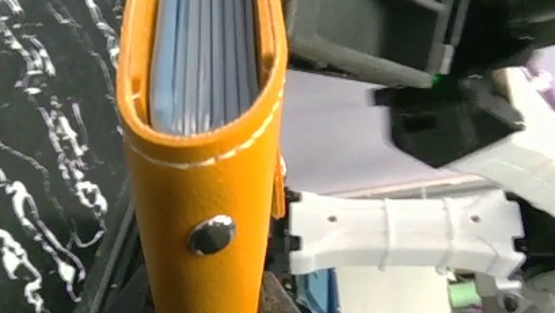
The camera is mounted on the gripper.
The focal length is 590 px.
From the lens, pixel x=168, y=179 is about 7 centimetres away.
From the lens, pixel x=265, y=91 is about 7 centimetres away.
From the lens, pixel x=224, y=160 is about 7 centimetres away.
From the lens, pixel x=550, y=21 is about 27 centimetres away.
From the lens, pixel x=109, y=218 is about 52 centimetres away.
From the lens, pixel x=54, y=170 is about 45 centimetres away.
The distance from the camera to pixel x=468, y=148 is 33 centimetres.
